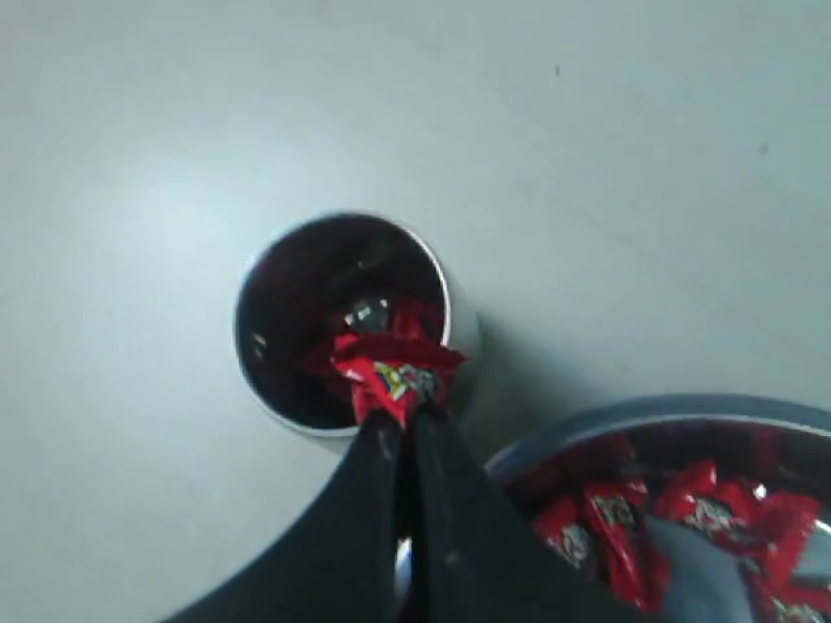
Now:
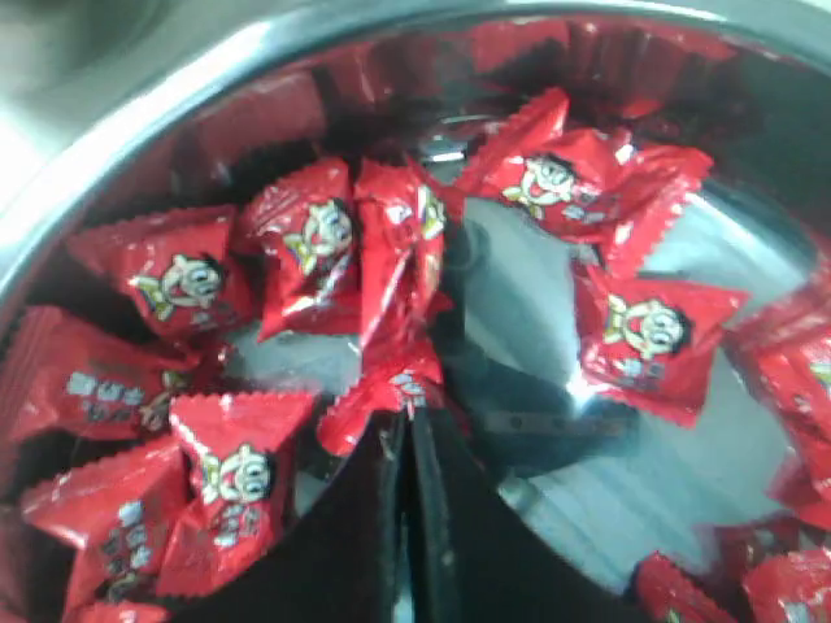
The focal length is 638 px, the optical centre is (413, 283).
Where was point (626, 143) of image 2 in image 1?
[762, 489]
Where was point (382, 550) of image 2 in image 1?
on the gripper
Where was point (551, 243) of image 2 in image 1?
[723, 556]
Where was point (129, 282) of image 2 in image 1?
hidden
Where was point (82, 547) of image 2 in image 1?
out of view
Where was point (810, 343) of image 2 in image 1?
out of view
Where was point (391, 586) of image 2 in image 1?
on the gripper
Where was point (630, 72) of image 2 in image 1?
[754, 449]
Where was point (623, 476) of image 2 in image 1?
out of view
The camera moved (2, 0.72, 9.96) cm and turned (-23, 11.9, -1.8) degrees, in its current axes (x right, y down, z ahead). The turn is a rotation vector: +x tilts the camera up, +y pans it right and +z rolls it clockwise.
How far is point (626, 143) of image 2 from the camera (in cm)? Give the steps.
Match in image 1: (762, 489)
Lens distortion: small
Without the rotation = (762, 489) rotated by (23, -11.9, 1.8) degrees = (591, 227)
Shift in y = 227 - 143 = 84 px
Pixels from centre = 227 - 283 = -56 px
Depth = (focal length * move down - pixels from centre * move ahead) / shift = (638 * 0.72 - (-56) * 9.96) / 84 = (459.36 - (-557.76)) / 84 = 1017.12 / 84 = 12.1 cm
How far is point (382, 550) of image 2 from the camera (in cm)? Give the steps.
Match in image 1: it moves with the camera, so can't triangulate
Depth ≈ 7.2 cm
